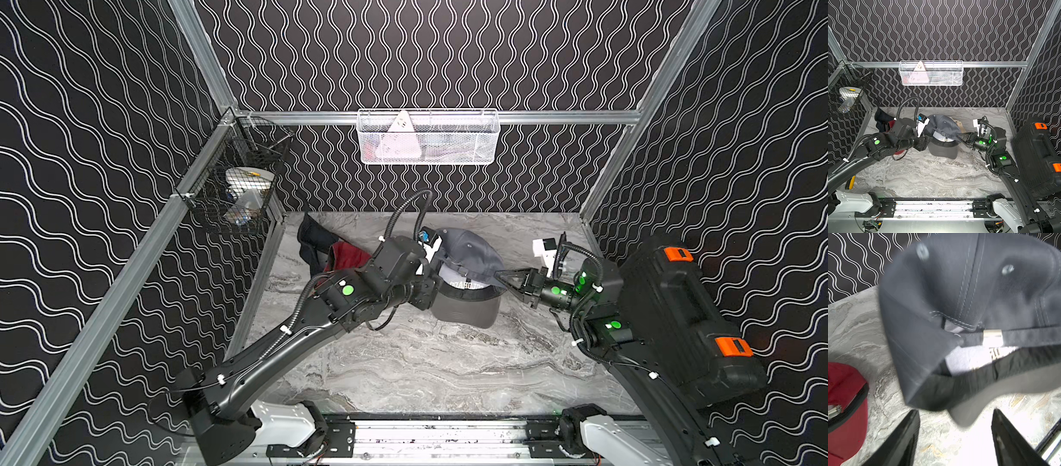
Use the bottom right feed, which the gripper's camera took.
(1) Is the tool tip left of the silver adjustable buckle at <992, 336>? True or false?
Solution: true
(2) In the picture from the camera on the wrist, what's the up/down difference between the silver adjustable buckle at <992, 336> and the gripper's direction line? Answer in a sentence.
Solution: In tool coordinates, the vertical delta from the gripper's pointing axis to the silver adjustable buckle at <992, 336> is 3.0 centimeters up.
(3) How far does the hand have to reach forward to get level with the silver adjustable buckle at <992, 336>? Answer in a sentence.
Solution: In the gripper's forward direction, the gap from the tips to the silver adjustable buckle at <992, 336> measures 6.8 centimeters.
